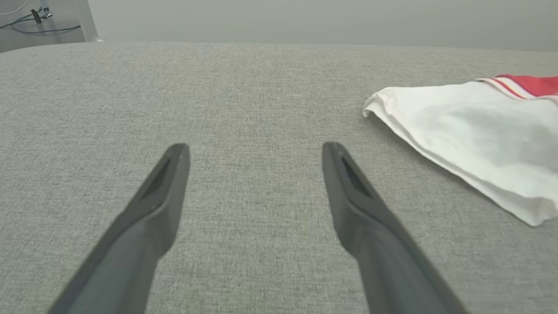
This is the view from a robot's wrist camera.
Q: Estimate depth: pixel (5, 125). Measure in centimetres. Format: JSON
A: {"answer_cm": 22.5}
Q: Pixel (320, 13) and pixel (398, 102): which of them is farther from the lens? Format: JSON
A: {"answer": "pixel (320, 13)"}
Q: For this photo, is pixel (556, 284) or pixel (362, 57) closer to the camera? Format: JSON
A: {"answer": "pixel (556, 284)"}
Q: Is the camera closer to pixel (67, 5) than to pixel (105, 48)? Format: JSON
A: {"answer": false}
